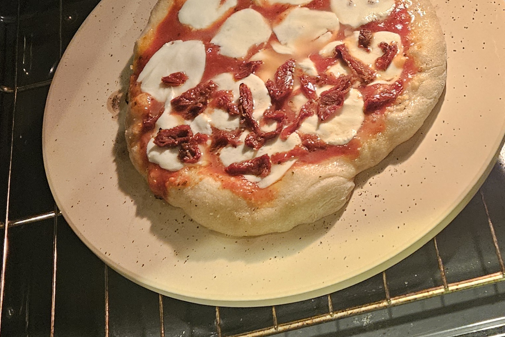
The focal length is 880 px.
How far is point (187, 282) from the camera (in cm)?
58.2
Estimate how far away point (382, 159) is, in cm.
61.1
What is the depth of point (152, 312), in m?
0.633
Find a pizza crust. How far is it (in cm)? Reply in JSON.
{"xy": [306, 174], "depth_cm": 57.9}
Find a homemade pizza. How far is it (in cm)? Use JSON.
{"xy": [280, 88], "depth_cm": 61.5}
